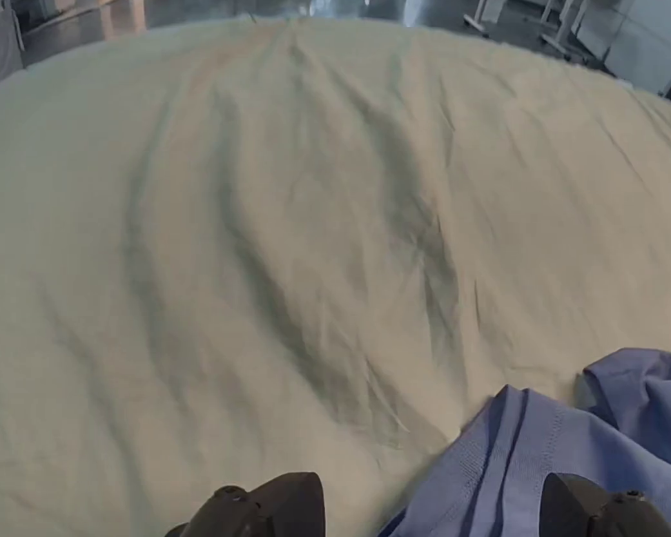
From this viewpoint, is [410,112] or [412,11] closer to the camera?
[410,112]

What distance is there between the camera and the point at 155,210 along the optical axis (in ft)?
0.766

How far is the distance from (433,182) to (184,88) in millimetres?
296

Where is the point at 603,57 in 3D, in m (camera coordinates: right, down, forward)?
(2.210, -2.052, 2.356)

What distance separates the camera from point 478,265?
0.671 feet

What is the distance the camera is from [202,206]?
23.4cm

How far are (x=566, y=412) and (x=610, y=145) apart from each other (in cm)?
36.6

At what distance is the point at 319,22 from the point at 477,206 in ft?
1.624

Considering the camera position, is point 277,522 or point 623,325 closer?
point 277,522

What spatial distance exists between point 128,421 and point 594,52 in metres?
4.039

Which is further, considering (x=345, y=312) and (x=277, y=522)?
(x=345, y=312)

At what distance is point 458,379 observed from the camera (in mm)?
159

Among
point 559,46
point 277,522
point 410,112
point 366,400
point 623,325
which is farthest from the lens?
point 559,46

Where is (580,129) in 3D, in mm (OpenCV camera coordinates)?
(278, -180, 352)

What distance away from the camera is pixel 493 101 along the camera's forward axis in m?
0.365

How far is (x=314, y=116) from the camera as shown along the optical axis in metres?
0.311

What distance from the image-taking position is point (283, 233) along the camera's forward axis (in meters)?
0.218

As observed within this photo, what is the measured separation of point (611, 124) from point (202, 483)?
1.891 ft

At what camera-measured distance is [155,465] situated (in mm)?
135

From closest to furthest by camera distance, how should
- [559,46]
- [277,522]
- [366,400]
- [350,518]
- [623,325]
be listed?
1. [277,522]
2. [350,518]
3. [366,400]
4. [623,325]
5. [559,46]

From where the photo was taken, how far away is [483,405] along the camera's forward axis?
150 mm

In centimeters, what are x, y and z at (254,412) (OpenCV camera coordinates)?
(-3.7, 6.0, 15.0)

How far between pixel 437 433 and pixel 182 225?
18.9 centimetres
